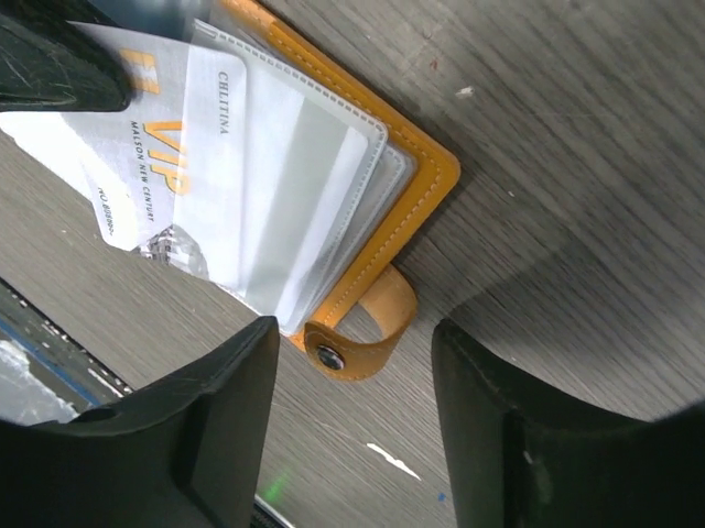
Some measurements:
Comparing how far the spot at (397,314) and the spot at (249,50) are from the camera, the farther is the spot at (397,314).
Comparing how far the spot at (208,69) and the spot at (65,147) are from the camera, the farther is the spot at (65,147).
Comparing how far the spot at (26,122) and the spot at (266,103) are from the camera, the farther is the spot at (26,122).
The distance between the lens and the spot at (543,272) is 122 millimetres.
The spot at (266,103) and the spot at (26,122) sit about 99 millimetres from each other.
